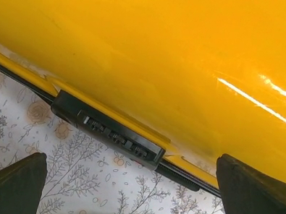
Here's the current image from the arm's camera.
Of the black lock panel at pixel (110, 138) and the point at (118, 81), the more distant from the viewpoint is the black lock panel at pixel (110, 138).
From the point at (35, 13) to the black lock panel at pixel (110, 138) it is 84 mm.
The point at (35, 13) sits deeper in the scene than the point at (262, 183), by 48 mm.
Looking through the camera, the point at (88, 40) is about 148 mm away.
